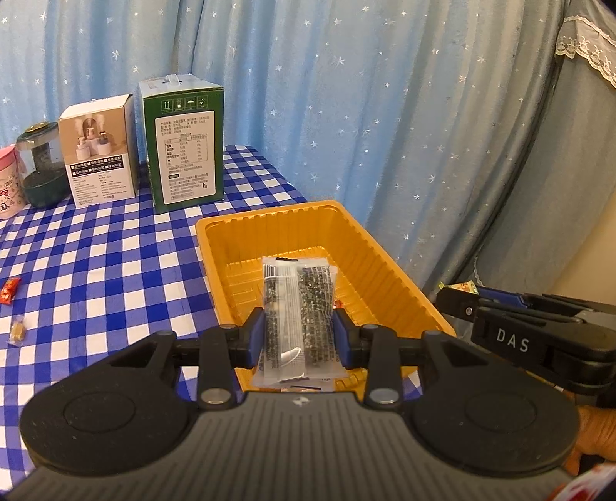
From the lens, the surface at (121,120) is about 0.38 m away.
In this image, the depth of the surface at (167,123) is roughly 0.36 m.
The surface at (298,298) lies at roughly 0.15 m from the camera.
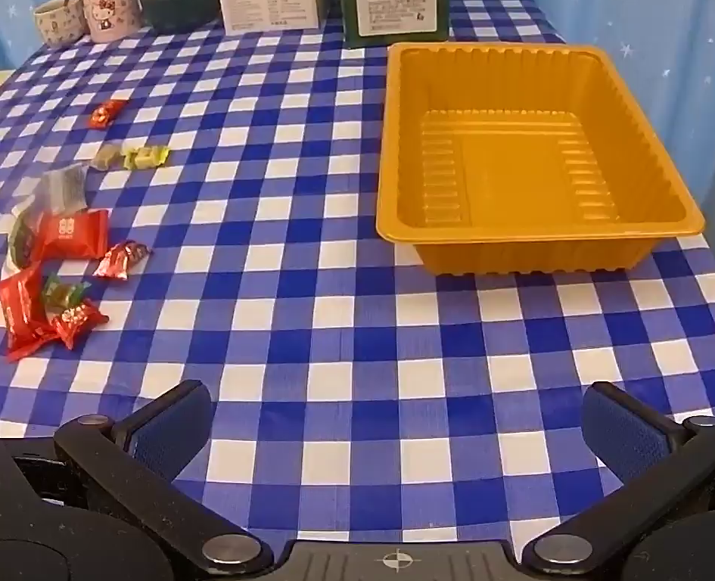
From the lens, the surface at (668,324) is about 0.34 m away.
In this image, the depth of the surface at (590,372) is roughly 0.33 m.
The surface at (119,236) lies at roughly 0.45 m from the camera.
